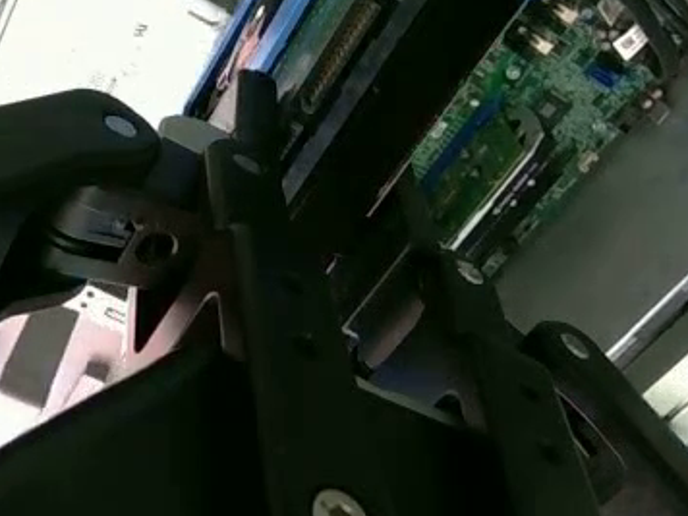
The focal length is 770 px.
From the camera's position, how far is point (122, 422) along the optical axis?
0.072 meters

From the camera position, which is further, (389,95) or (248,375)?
(389,95)

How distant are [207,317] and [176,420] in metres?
0.021

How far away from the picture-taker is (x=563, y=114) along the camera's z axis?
474mm

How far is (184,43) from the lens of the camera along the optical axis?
0.960 ft

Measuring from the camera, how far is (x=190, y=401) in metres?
0.079

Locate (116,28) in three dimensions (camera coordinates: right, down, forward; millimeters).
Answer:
(-89, -90, 287)

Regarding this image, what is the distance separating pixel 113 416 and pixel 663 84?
46.4 centimetres

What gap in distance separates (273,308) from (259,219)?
1.9 centimetres

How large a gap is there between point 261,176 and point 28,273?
37mm

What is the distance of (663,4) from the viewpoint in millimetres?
369

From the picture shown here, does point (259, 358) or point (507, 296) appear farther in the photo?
point (507, 296)

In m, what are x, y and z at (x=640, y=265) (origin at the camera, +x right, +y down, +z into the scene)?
(0.154, 0.003, 0.420)

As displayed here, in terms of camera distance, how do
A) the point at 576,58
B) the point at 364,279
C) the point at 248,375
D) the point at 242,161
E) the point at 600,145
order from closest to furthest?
the point at 248,375 < the point at 242,161 < the point at 364,279 < the point at 576,58 < the point at 600,145

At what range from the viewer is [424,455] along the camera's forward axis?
0.088 meters

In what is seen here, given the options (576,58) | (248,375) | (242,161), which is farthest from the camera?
(576,58)

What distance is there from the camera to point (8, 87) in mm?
296

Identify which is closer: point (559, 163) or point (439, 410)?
point (439, 410)

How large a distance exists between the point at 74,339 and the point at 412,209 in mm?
477

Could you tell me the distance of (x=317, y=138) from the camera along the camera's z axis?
13.5 cm

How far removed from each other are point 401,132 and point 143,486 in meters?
0.083

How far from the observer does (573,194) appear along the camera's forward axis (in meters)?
0.502

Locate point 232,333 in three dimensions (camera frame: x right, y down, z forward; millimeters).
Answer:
(-13, 8, 86)
